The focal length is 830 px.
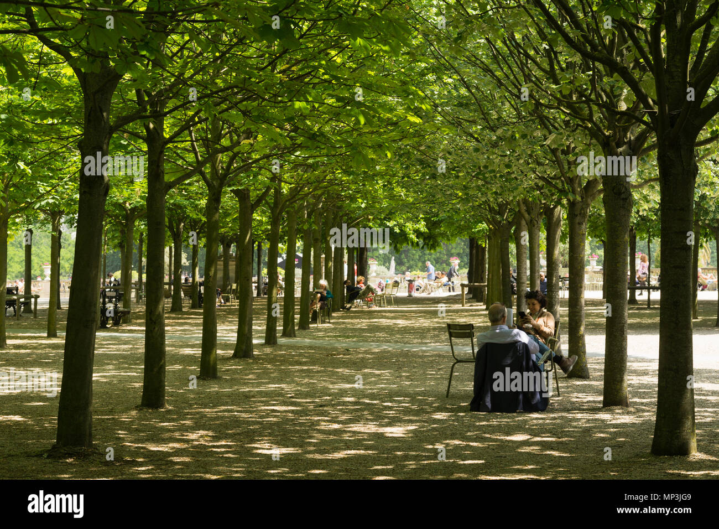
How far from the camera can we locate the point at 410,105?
10336 millimetres

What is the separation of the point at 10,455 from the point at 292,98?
14.3 ft

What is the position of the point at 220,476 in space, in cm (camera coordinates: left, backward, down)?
(110, -653, 167)

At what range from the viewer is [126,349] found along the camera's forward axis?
60.1 ft

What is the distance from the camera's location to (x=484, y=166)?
12.7m

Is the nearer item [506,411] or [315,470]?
[315,470]

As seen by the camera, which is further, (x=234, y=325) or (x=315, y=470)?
(x=234, y=325)

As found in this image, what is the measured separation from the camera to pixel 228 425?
9.16 metres

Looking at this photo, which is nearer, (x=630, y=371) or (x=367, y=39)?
(x=367, y=39)

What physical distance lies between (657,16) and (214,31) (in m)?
4.70

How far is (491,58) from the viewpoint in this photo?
1390 cm

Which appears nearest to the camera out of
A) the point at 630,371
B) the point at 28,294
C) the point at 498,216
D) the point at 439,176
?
the point at 630,371

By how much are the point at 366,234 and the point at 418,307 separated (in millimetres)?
4408

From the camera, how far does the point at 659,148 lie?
7504mm

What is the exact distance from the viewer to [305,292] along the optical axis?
2362 cm

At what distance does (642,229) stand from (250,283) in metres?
25.5

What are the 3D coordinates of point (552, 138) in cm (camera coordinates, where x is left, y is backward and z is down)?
(-225, -963, -147)

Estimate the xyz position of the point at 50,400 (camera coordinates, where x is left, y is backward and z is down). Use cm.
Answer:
(408, -1094, 180)

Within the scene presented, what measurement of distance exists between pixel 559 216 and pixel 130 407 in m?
9.86

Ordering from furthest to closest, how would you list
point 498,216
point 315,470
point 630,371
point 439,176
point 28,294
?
point 28,294
point 498,216
point 439,176
point 630,371
point 315,470

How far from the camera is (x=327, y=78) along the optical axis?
917 cm

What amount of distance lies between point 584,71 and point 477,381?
15.5 ft

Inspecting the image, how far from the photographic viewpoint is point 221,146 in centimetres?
1140
